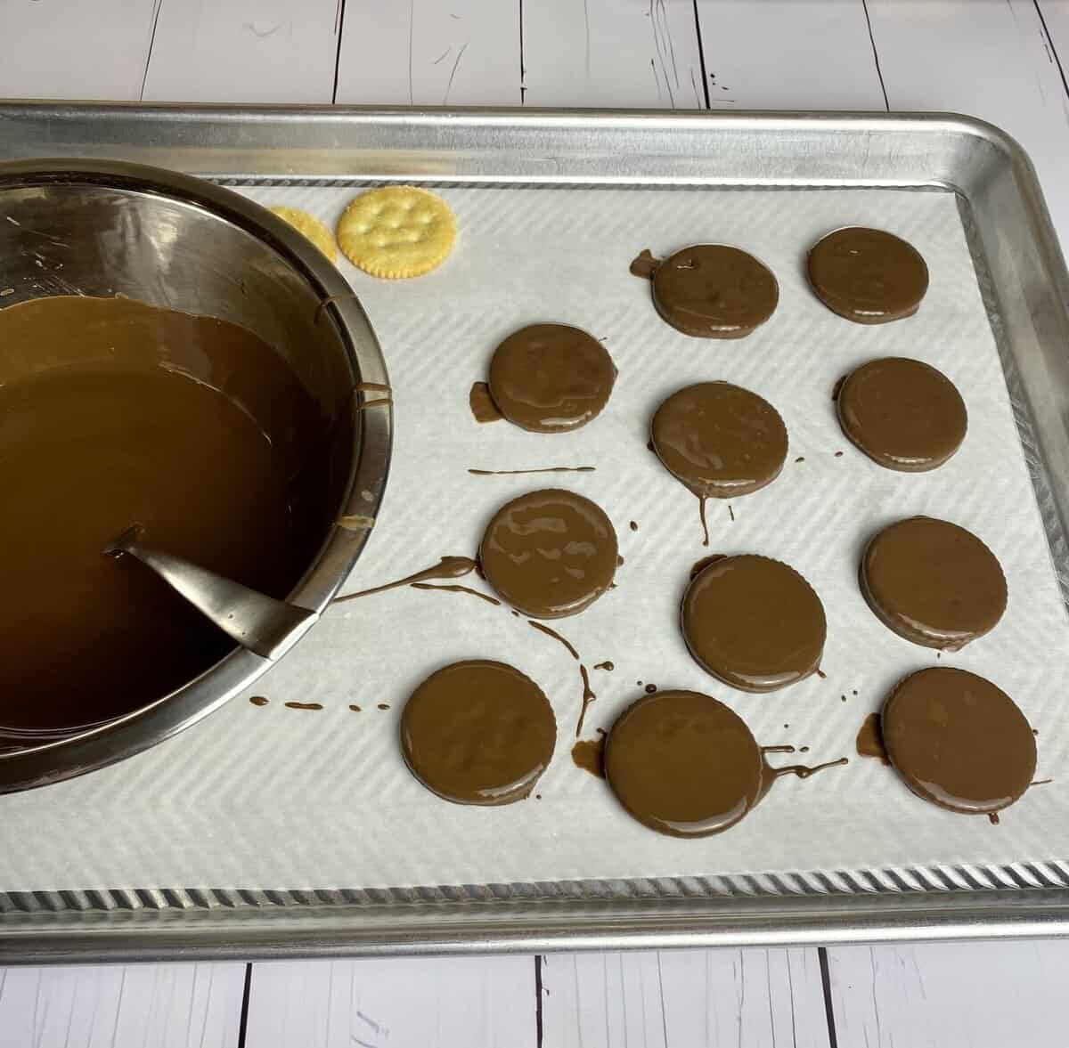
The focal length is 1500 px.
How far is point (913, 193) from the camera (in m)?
0.63
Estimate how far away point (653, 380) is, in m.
0.57
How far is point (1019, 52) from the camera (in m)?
0.72
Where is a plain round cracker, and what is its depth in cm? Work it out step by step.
Location: (396, 231)
Edge pixels: (337, 234), (455, 229)
Apparent span = sqrt((455 - 337)**2 + (234 - 229)**2) = 118 px
Real span ~ 4.7 cm
Depth = focal length * real span / apparent span = 1500 * 4.7 / 118 = 59.7 cm
